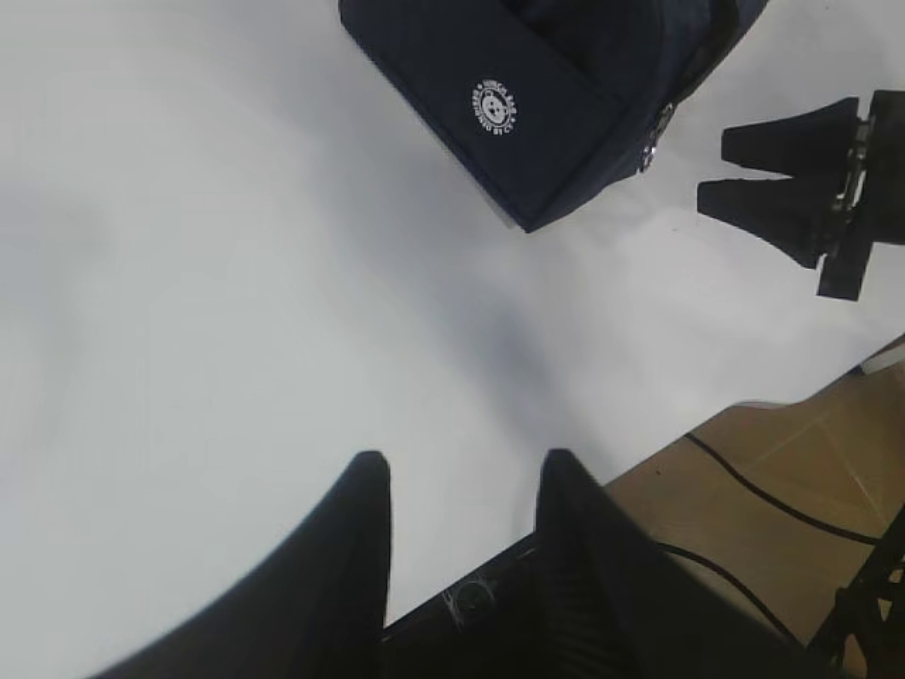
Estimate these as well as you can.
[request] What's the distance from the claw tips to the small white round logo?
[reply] Around 36.7 centimeters
